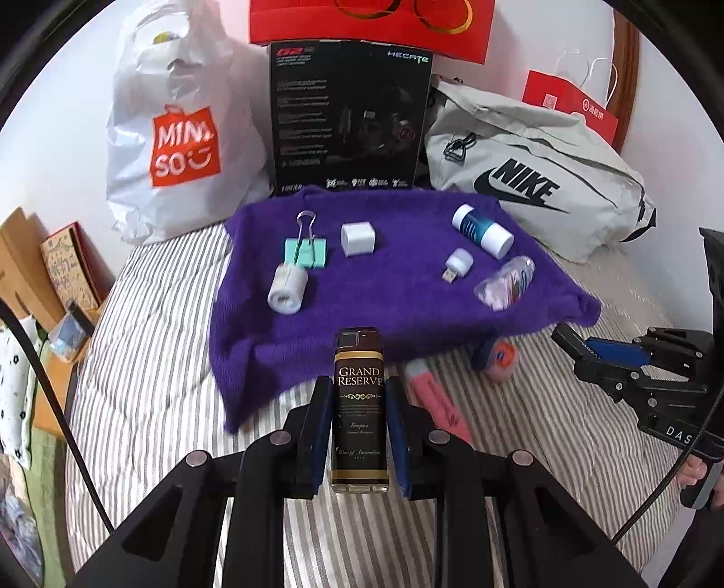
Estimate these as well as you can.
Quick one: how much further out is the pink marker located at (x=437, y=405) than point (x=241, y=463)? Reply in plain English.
Just about 11.3 cm.
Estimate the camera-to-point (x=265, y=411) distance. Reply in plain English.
About 18.0 cm.
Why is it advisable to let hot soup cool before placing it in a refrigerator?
Hot soup can raise the temperature inside the refrigerator and warm the other food stored there.
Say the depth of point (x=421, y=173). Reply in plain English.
It's 42.0 cm away.
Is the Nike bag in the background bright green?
No, it is off-white.
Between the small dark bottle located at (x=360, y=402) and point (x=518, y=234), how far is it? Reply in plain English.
Close to 30.3 cm.
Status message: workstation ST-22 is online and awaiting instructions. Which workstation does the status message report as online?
ST-22
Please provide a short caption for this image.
Robotic grippers above assorted items on a striped surface.
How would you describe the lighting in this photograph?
Bright and fairly even.
